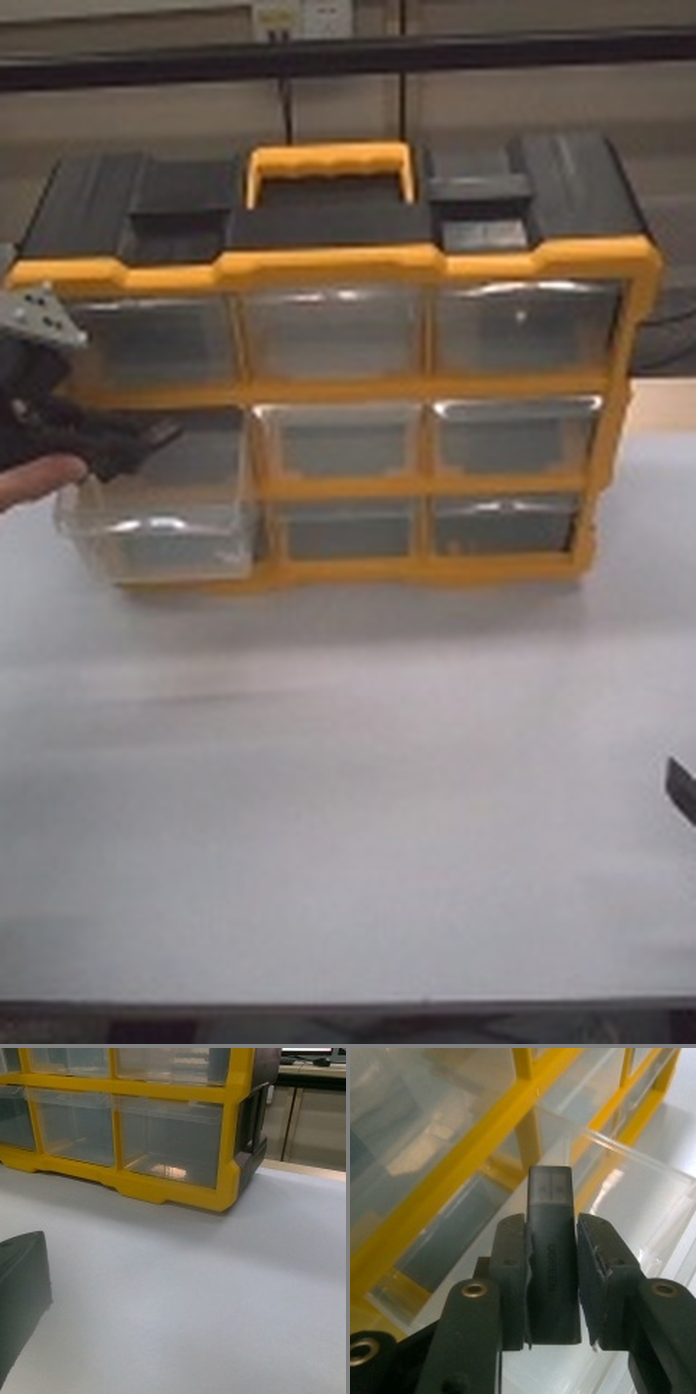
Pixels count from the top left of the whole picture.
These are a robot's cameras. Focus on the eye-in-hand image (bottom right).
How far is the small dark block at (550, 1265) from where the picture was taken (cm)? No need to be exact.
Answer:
Approx. 9 cm.
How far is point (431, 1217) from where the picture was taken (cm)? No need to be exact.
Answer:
Approx. 13 cm.
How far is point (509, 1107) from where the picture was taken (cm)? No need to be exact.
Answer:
Approx. 14 cm.
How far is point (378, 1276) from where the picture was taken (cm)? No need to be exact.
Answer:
Approx. 12 cm.
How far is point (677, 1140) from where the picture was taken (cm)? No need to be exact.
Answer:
Approx. 38 cm.
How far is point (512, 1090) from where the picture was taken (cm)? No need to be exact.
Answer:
Approx. 14 cm.
